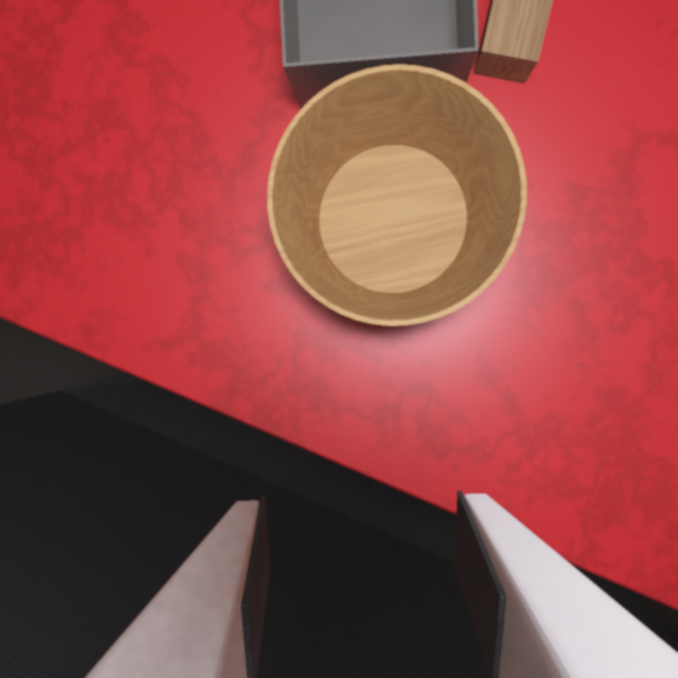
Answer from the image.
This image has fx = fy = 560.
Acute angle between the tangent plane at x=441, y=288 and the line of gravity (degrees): 14
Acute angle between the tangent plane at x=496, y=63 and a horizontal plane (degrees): 90
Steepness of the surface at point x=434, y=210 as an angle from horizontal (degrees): 0
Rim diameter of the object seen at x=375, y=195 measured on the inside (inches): 5.9
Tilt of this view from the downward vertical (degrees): 5
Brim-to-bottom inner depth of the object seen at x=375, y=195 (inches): 3.2
